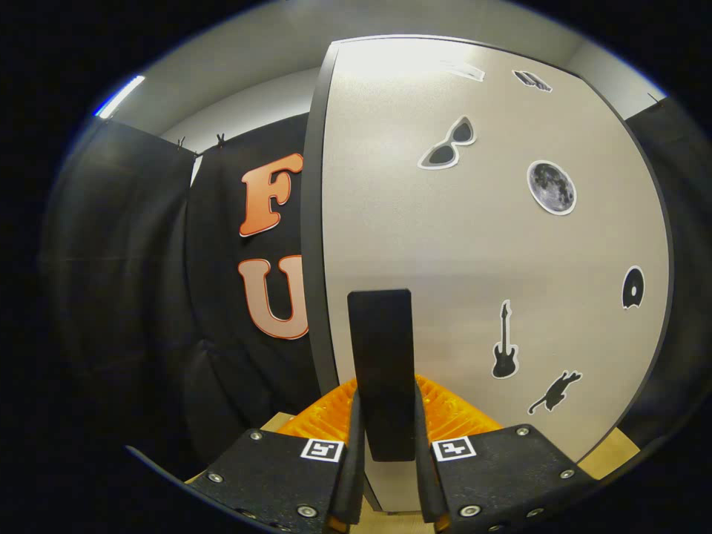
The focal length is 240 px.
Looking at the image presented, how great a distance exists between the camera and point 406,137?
0.463 ft

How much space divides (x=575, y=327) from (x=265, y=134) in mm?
1082

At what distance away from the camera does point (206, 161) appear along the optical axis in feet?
2.852

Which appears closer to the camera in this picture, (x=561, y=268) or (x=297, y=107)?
(x=561, y=268)

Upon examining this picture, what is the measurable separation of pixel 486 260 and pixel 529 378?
0.343 ft

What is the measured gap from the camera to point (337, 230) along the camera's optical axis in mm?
154

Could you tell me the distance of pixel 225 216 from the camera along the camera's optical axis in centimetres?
80.8

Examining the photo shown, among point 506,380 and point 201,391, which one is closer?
point 506,380

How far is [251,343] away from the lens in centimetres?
78.7

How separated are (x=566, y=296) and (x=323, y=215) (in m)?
0.175

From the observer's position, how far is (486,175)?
0.129 metres

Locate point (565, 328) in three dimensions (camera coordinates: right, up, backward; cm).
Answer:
(14.1, -4.7, -11.5)

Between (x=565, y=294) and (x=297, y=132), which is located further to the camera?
(x=297, y=132)

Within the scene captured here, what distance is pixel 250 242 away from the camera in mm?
771

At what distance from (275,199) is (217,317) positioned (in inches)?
21.36

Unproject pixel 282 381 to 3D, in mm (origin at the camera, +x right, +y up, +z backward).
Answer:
(-277, -463, -758)

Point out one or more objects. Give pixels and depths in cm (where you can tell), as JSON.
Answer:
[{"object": "black cloth wall", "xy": [232, 297], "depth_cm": 79.9}, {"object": "guitar", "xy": [503, 342]}, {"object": "moon", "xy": [551, 188], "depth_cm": 11.6}, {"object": "cat", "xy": [555, 391]}]

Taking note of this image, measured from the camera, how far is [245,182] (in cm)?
79.0
